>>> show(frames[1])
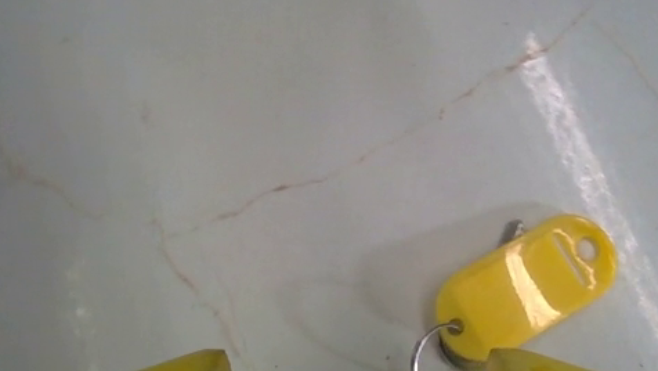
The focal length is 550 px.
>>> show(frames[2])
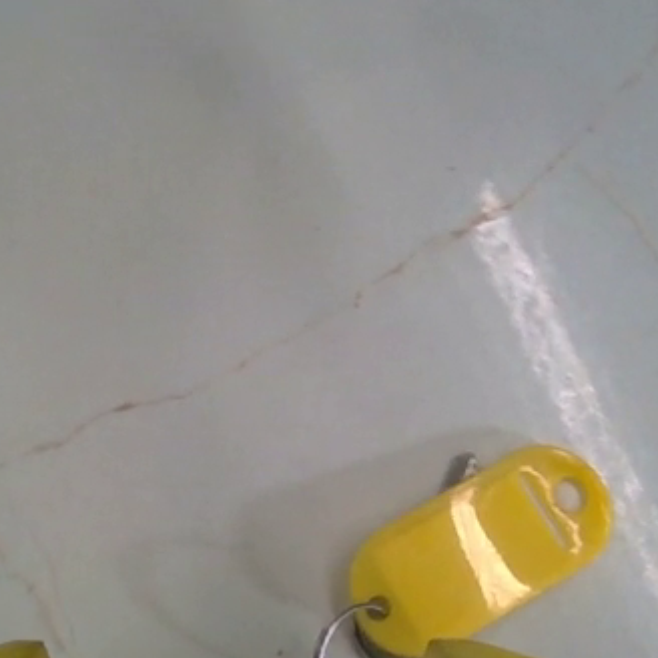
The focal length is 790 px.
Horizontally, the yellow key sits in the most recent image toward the right.
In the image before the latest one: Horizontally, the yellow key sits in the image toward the right.
